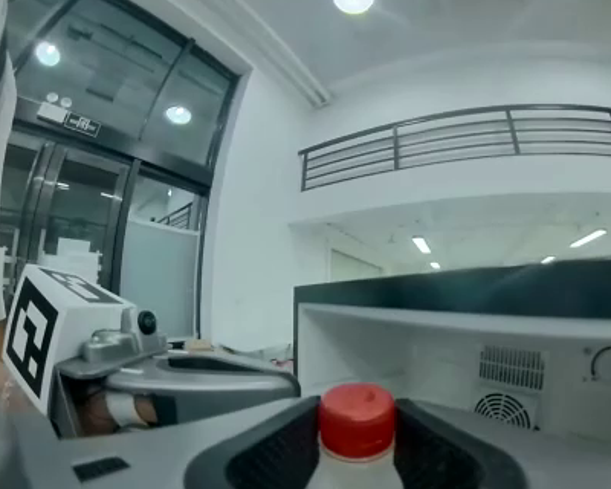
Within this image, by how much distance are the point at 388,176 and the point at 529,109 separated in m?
2.17

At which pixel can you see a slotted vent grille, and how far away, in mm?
(512,372), 179 mm

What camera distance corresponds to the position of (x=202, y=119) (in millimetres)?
3043

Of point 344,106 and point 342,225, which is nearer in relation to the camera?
point 344,106

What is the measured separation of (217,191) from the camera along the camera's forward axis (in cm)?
285.3

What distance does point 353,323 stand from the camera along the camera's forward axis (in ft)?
1.02

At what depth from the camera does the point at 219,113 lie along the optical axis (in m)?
3.26

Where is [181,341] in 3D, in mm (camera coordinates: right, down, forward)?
(-1489, 1052, 2463)

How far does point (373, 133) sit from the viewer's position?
330.5 cm

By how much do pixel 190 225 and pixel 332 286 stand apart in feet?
9.86

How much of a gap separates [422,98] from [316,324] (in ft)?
12.95

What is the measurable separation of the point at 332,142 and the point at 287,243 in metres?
1.79

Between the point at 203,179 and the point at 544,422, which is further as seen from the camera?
the point at 203,179

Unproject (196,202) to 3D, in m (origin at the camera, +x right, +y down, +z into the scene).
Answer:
(-1.386, -0.548, 2.935)

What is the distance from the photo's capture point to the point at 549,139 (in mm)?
1777

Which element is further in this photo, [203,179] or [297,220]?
[297,220]

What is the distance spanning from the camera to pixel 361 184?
3.03 meters

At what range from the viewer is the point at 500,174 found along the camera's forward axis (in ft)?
6.45
